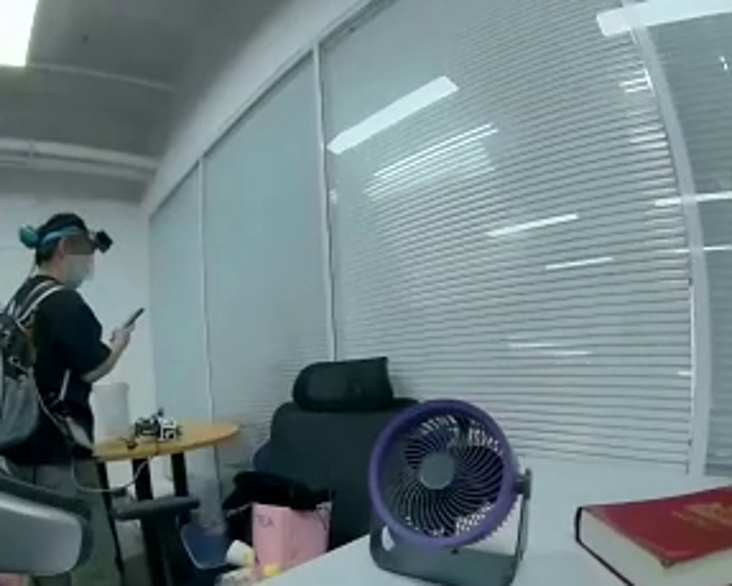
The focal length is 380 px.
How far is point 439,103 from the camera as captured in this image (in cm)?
124.1

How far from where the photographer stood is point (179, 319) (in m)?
2.530

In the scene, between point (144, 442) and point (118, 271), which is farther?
point (118, 271)

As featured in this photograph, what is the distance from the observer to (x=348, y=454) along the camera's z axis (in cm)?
102.1

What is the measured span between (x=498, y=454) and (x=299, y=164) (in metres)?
1.592

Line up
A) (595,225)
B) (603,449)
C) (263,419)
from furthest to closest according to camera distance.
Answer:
(263,419) → (595,225) → (603,449)

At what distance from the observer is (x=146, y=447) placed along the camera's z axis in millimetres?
1290

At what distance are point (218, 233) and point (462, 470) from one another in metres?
2.136

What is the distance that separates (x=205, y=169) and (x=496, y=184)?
6.406ft

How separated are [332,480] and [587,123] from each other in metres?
1.156

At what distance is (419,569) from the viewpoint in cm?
34.3

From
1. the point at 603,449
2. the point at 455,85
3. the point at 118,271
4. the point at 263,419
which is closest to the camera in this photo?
the point at 603,449

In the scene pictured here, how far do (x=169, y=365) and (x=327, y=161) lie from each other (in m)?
1.982

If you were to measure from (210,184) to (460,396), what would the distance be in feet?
6.614

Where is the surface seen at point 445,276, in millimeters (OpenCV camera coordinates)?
(229, -52, 1151)

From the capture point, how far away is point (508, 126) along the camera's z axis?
1072mm

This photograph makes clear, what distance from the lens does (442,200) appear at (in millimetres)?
1192

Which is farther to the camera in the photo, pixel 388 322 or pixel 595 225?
pixel 388 322

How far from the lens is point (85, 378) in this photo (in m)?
0.988

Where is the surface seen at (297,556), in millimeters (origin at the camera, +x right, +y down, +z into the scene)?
(-138, 540, 659)

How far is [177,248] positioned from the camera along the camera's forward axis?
264.7 cm

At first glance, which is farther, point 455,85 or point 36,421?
point 455,85

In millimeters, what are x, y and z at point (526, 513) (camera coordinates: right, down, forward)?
(170, 212, 334)
